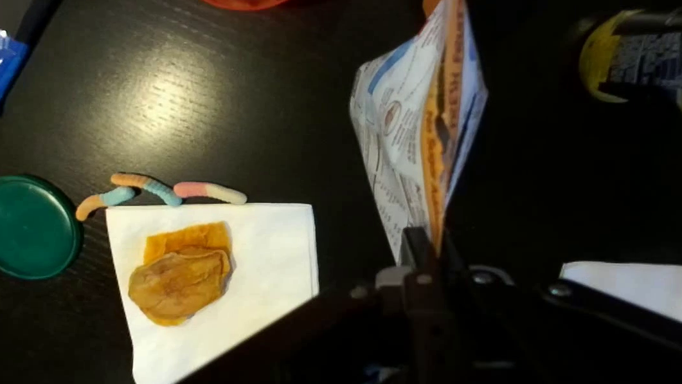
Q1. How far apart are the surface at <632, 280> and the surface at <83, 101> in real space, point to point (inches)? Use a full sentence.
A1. The direct distance between the surface at <632, 280> and the surface at <83, 101> works out to 17.3 inches.

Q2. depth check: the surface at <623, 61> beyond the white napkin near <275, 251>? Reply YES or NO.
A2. NO

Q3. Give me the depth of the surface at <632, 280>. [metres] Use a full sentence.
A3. The surface at <632, 280> lies at roughly 0.362 metres from the camera.

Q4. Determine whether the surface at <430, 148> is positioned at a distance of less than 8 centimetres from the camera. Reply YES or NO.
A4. NO

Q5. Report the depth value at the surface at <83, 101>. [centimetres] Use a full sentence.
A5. From the lens, the surface at <83, 101> is about 35.3 centimetres away.

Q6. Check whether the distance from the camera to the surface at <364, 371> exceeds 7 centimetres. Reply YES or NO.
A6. YES

